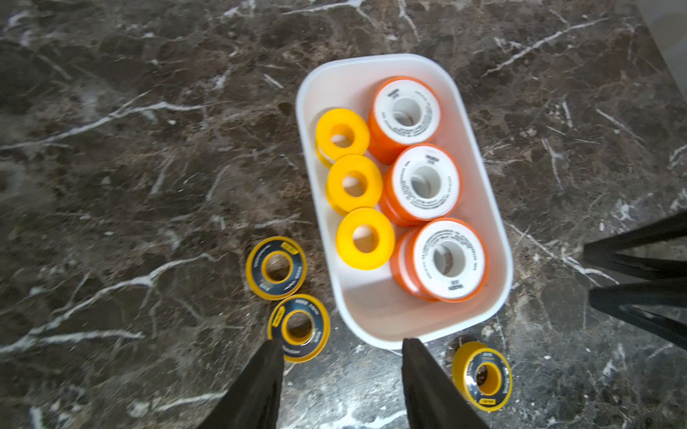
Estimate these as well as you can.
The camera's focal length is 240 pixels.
Camera's-eye view: which sideways move, left or right, would carry the gripper clear of the orange white-faced tape spool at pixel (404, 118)?
A. right
B. left
B.
Suppose a hand presses on the camera-view right side of the orange white-faced tape spool and shoves it sideways; will the orange white-faced tape spool go away from the gripper or toward the gripper?
A. toward the gripper
B. away from the gripper
A.
